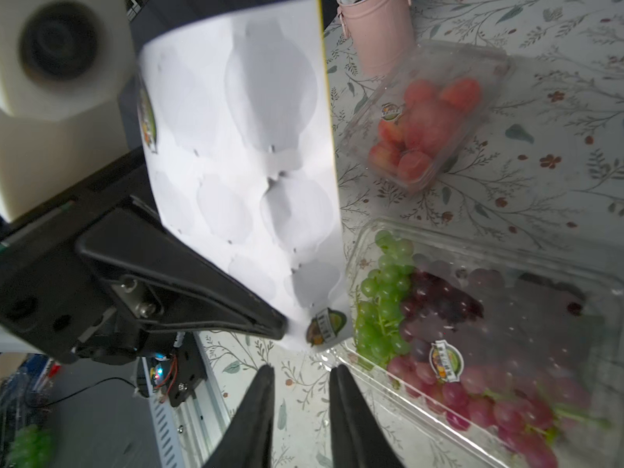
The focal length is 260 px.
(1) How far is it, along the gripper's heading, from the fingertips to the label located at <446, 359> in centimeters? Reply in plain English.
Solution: Looking down the gripper's axis, the fingertips are behind the label located at <446, 359> by 6.3 cm.
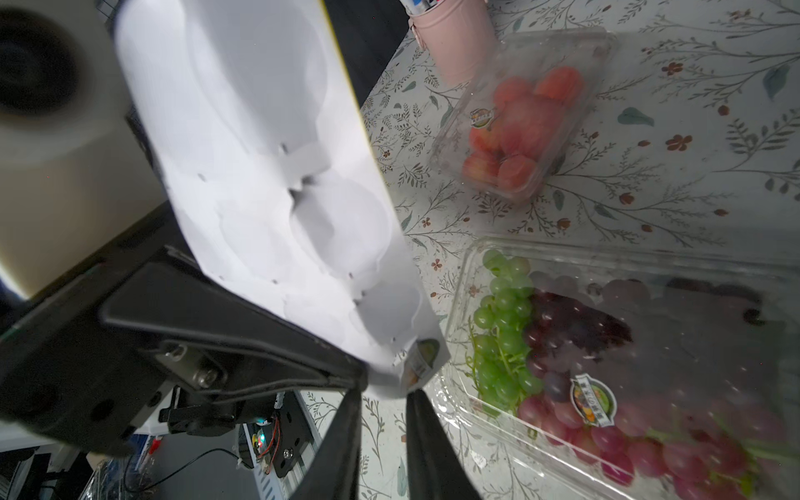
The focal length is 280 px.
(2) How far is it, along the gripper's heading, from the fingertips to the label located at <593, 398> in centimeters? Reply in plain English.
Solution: Looking down the gripper's axis, the fingertips are behind the label located at <593, 398> by 4.2 cm.
